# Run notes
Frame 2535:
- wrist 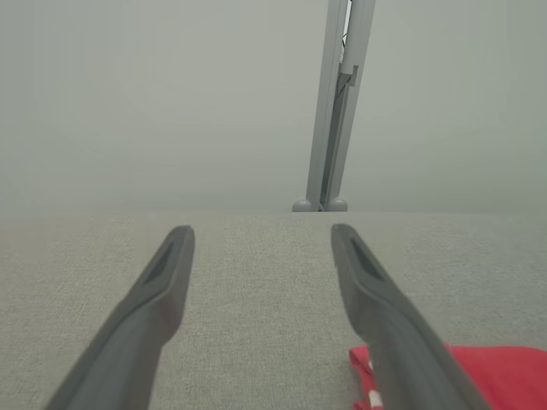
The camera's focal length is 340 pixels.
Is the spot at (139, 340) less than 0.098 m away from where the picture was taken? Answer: Yes
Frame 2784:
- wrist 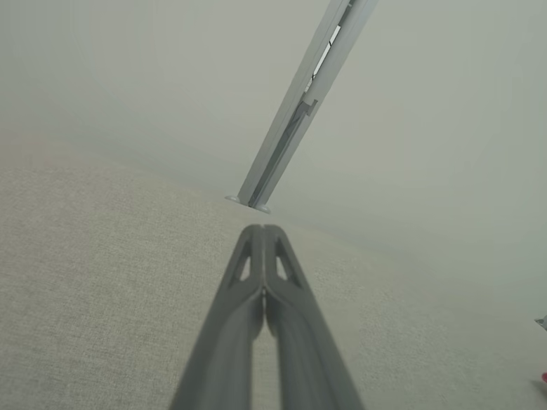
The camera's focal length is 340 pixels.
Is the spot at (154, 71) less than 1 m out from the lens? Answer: Yes
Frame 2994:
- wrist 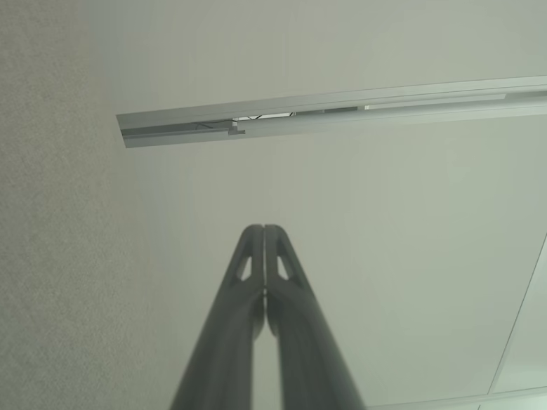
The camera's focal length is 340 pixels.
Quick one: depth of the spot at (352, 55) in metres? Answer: ~0.647 m
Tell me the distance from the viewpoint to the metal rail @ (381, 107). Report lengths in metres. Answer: ~0.704 m
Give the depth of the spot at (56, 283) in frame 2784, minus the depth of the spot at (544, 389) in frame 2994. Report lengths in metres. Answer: -0.925 m
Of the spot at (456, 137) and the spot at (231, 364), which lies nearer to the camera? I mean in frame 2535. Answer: The spot at (231, 364)
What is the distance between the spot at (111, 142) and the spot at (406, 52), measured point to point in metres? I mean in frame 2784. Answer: ~0.609 m
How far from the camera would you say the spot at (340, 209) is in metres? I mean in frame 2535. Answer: ~0.738 m
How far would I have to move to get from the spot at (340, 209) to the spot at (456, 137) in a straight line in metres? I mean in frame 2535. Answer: ~0.265 m
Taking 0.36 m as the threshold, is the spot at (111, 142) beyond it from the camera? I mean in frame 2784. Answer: Yes
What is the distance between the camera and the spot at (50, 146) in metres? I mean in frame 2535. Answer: ~0.619 m
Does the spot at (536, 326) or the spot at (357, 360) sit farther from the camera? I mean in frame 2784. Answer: The spot at (536, 326)
